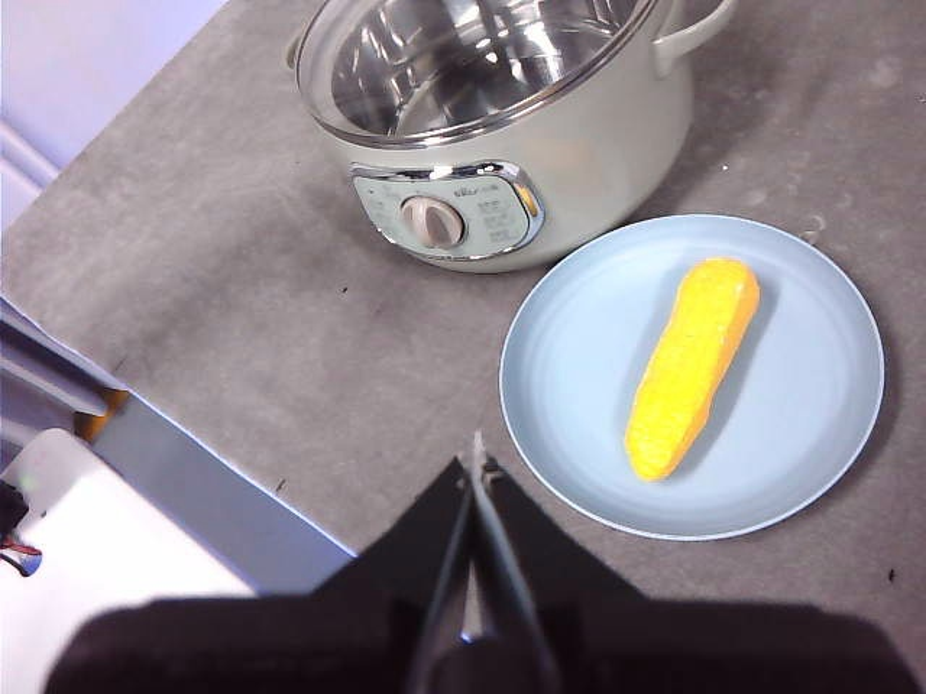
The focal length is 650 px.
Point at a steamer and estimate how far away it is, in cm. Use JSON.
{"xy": [608, 138], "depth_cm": 36.7}
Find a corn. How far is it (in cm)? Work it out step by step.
Pixel: (692, 369)
Opposite edges: (638, 474), (735, 260)
Apparent size = sqrt((735 - 638)**2 + (474 - 260)**2) = 235 px
Physical size ~ 13.0 cm
Depth = focal length * physical size / apparent size = 650 * 13.0 / 235 = 36.0 cm
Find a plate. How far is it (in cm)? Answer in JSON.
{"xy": [565, 376], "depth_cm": 40.1}
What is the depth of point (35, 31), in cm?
120.9
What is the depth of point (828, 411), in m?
0.338
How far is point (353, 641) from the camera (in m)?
0.053
